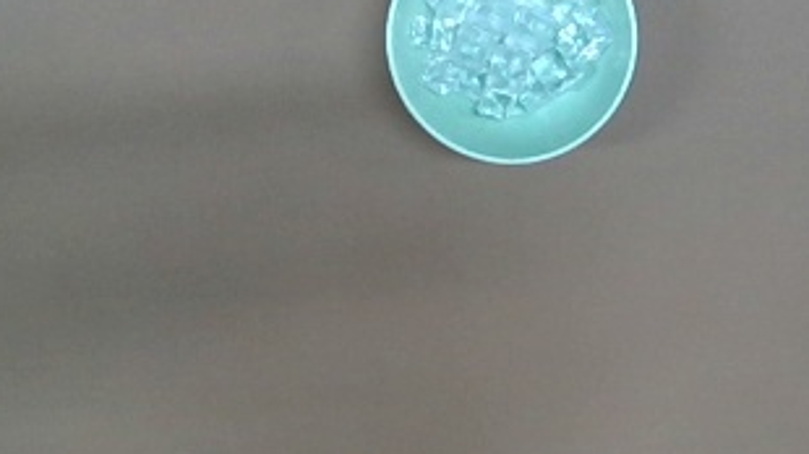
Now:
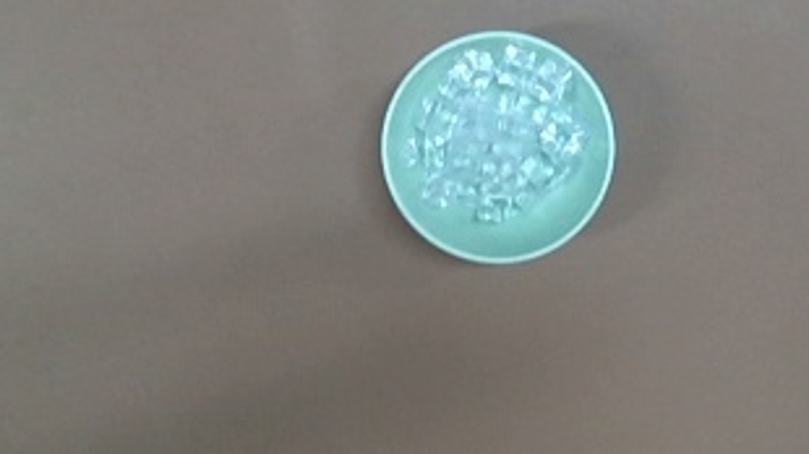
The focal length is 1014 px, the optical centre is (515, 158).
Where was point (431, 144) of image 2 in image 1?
[441, 25]
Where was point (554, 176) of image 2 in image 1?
[565, 79]
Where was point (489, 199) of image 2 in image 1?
[492, 93]
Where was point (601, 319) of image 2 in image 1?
[588, 236]
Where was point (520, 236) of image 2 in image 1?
[520, 137]
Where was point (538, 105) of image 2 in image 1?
[561, 2]
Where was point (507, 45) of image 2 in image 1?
out of view
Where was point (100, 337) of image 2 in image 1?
[63, 172]
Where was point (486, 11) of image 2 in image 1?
out of view
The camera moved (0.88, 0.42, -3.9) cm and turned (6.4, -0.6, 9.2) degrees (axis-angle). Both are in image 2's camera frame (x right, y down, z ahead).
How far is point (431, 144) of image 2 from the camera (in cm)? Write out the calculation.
In image 1: (441, 25)
Lens distortion: small
Corrected for the turn = (441, 25) rotated by (-6.4, 0.6, -9.2) degrees = (441, 151)
Parallax in x = 441 - 431 = 10 px
Pixels from centre = 441 - 515 = -74 px
Depth = (focal length * move right - pixels from centre * move ahead) / parallax = (1014 * 0.88 - (-74) * (-3.9)) / 10 = (892.32 - 288.6) / 10 = 603.72 / 10 = 60.4 cm
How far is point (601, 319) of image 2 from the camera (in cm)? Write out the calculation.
In image 1: (588, 236)
Lens distortion: small
Corrected for the turn = (588, 236) rotated by (-6.4, 0.6, -9.2) degrees = (621, 337)
Parallax in x = 621 - 601 = 20 px
Pixels from centre = 621 - 515 = 106 px
Depth = (focal length * move right - pixels from centre * move ahead) / parallax = (1014 * 0.88 - 106 * (-3.9)) / 20 = (892.32 - (-413.4)) / 20 = 1305.72 / 20 = 65.3 cm
